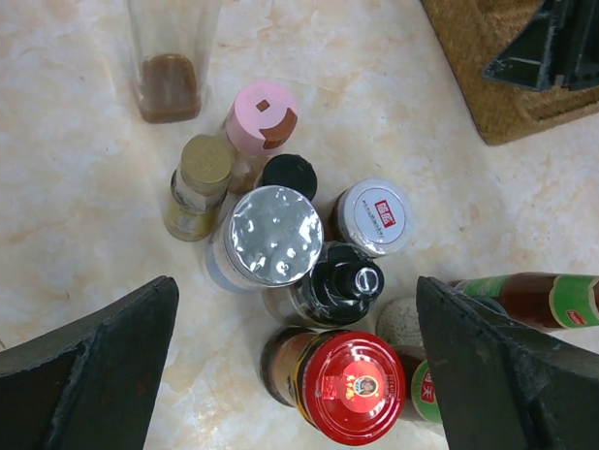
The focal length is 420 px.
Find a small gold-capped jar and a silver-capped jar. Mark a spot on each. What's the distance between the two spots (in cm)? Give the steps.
Small gold-capped jar: pixel (202, 175), depth ≈ 22.9 cm
Silver-capped jar: pixel (274, 236), depth ≈ 23.7 cm
Offset in the image plane ≈ 5.2 cm
Depth offset = 23.7 - 22.9 = 0.8 cm
Distance = √(offset in the image plane² + depth offset²) = √(5.2² + 0.8²) = 5.3 cm
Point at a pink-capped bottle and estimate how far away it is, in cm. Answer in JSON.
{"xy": [262, 118], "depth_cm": 29.5}
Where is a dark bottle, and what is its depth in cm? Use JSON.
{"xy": [340, 286], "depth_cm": 27.1}
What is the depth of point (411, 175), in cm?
45.4
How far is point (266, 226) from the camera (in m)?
0.24
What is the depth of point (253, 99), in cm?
29.6
